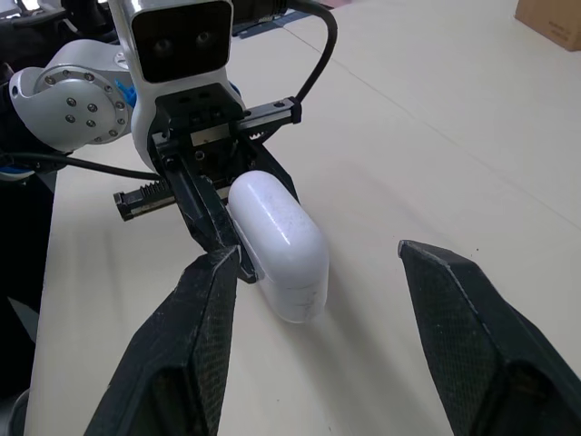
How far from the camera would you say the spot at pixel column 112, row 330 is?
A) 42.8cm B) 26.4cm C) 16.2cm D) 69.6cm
B
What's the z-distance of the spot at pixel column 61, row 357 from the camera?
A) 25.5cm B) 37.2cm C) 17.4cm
A
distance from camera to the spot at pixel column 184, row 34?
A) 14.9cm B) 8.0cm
A
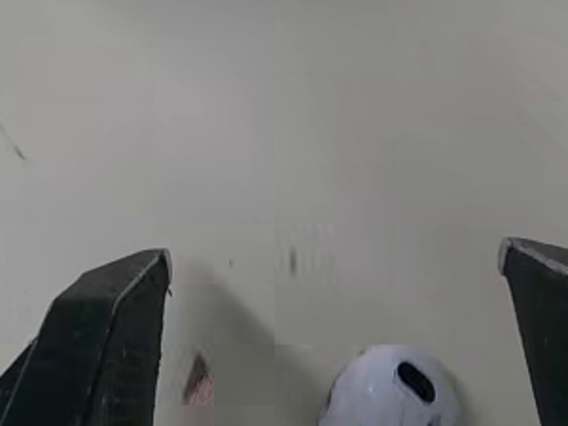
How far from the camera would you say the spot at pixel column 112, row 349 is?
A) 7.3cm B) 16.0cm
A
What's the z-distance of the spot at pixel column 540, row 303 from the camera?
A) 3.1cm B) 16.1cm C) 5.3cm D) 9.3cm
D
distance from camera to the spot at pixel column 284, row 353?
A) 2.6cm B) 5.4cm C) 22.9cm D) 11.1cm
D
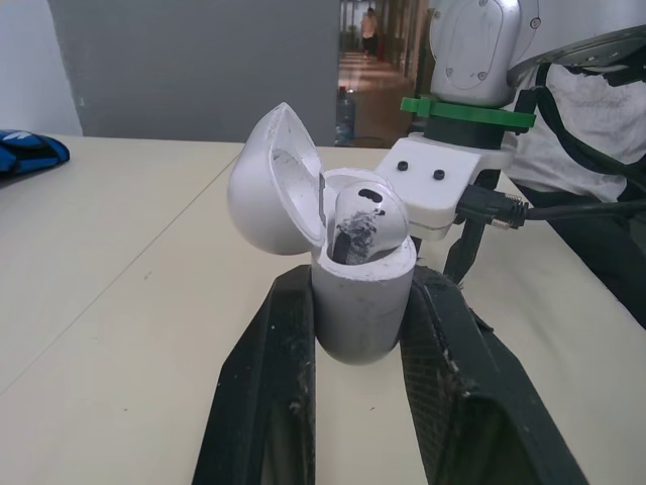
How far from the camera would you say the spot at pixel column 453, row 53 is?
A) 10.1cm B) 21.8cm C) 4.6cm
B
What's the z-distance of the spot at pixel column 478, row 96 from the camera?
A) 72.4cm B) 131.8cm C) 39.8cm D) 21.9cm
D
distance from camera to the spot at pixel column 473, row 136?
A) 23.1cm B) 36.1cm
A
